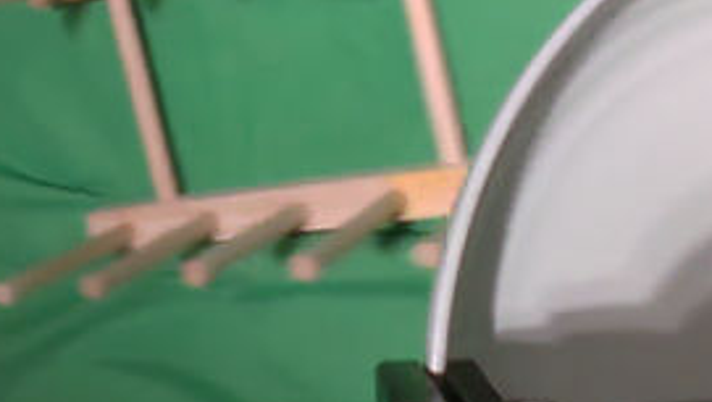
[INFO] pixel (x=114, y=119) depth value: 52.0 cm
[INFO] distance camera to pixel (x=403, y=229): 48.3 cm
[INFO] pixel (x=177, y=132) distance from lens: 51.3 cm
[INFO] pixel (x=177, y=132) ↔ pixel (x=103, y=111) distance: 3.7 cm
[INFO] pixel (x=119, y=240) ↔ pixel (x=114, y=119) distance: 5.6 cm
